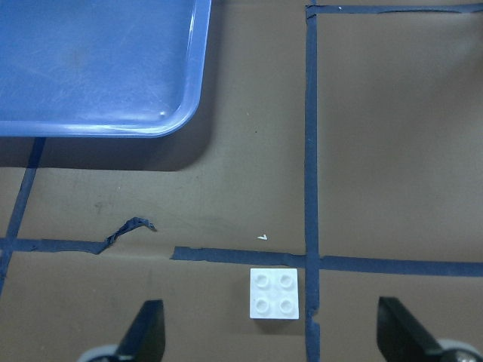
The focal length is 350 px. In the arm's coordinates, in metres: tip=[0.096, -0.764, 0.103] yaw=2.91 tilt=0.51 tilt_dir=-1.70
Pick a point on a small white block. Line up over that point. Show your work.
Small white block: pixel (274, 286)
Spot straight below the gripper: (269, 313)
Error right in the image ≈ 0.005 m
Error up in the image ≈ 0.015 m
Image right, in the arm's axes = (cos(yaw), sin(yaw)) = (cos(2.91), sin(2.91)) = (-0.973, 0.230)
Image up, in the arm's axes = (-sin(yaw), cos(yaw)) = (-0.230, -0.973)
Move = error right * image right + error up * image up = 0.005 * (-0.973, 0.230) + 0.015 * (-0.230, -0.973) = (-0.008, -0.013) m
New position = tip + move = (0.096, -0.764) + (-0.008, -0.013) = (0.088, -0.777) m
Distance to move = sqrt((-0.008)^2 + (-0.013)^2) = 0.015 m
Lined up already (within 0.02 m)? 0.015 < 0.02, so yes
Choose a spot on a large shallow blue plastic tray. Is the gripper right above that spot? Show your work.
Large shallow blue plastic tray: pixel (93, 68)
Spot straight below the gripper: (269, 313)
Error right in the image ≈ -0.157 m
Error up in the image ≈ 0.223 m
Image right, in the arm's axes = (cos(yaw), sin(yaw)) = (cos(2.91), sin(2.91)) = (-0.973, 0.230)
Image up, in the arm's axes = (-sin(yaw), cos(yaw)) = (-0.230, -0.973)
Move = error right * image right + error up * image up = -0.157 * (-0.973, 0.230) + 0.223 * (-0.230, -0.973) = (0.101, -0.253) m
New position = tip + move = (0.096, -0.764) + (0.101, -0.253) = (0.197, -1.017) m
Distance to move = sqrt(0.101^2 + (-0.253)^2) = 0.272 m
Lined up (within 0.02 m)? 0.272 >= 0.02, so no
